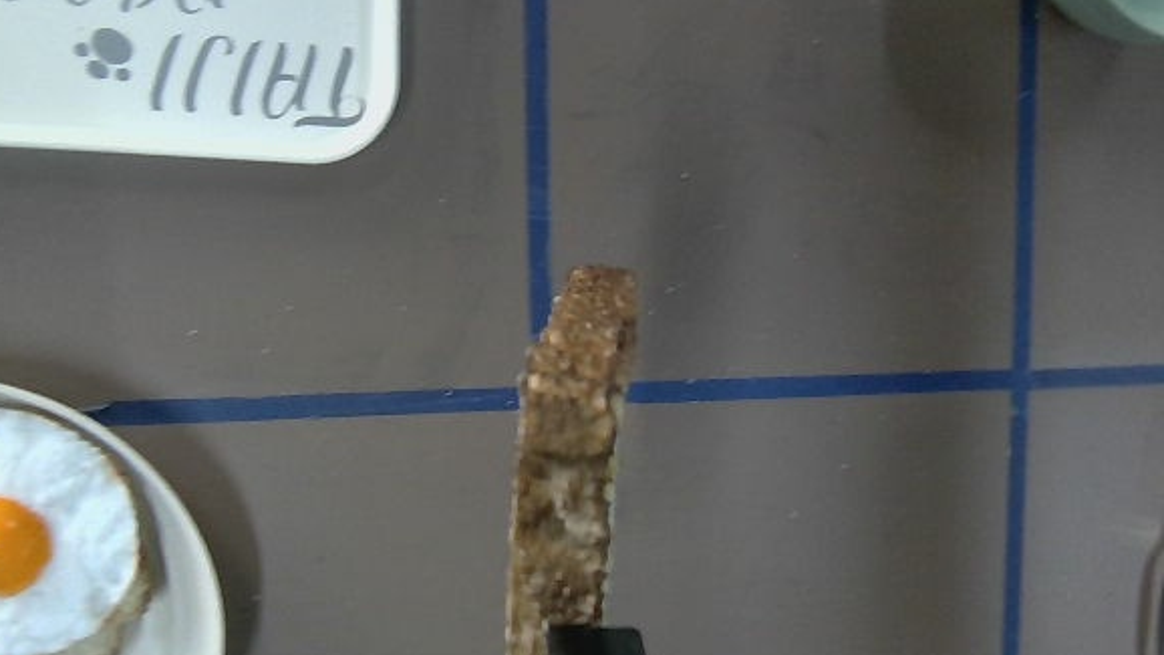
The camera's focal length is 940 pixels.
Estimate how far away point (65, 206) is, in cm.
35.6
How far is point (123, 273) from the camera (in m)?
0.362
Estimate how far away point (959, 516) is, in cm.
45.1
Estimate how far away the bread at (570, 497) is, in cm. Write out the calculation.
Physical span ≈ 1.8 cm
Opposite edges: (513, 490), (611, 502)
Apparent span = √((611 - 513)² + (502 - 490)²) = 99 px
Depth = focal length × physical span / apparent span = 940 × 1.8 / 99 = 17.1 cm
